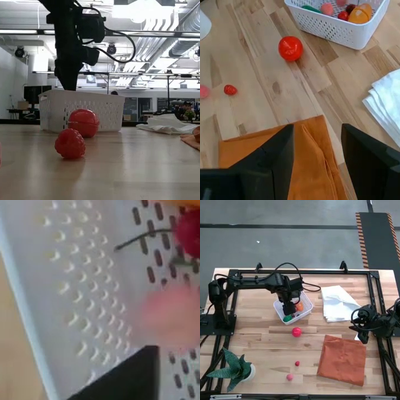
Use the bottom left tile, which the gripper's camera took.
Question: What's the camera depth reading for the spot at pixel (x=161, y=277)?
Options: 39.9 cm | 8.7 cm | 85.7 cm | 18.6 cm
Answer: 18.6 cm

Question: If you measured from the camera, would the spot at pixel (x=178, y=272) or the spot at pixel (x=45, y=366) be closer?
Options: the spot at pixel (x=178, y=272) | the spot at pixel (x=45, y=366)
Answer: the spot at pixel (x=45, y=366)

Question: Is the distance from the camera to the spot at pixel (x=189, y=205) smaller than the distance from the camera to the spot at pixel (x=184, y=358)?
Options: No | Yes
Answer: Yes

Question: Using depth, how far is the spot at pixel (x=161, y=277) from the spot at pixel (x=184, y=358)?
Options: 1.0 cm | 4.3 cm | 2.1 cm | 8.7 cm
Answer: 4.3 cm

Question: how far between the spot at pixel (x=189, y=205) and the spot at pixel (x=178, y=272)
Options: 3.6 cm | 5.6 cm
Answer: 3.6 cm

